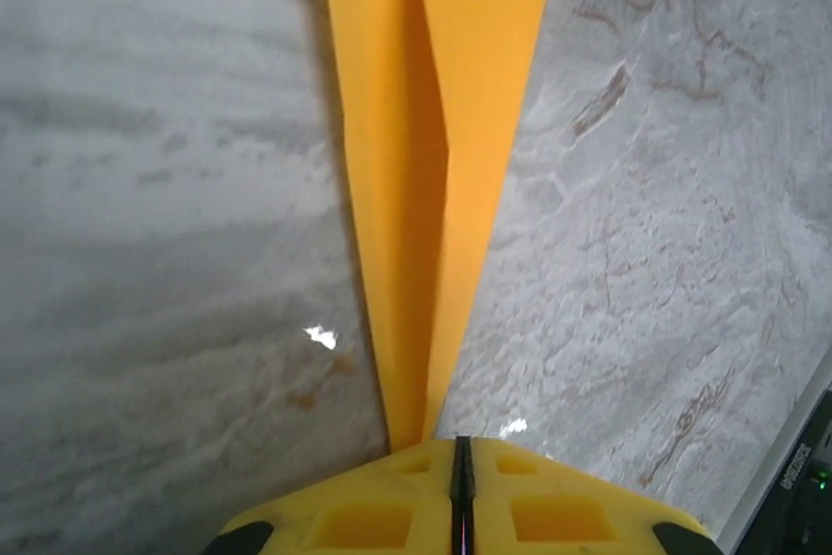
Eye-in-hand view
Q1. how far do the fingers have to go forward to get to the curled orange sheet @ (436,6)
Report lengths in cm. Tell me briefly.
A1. Looks like 1.4 centimetres.

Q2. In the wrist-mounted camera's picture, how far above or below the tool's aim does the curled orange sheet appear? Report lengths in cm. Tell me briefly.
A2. Target offset 7.1 centimetres up.

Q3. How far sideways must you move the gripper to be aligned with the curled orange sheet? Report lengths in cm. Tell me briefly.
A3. Best guess: 0.4 centimetres left.

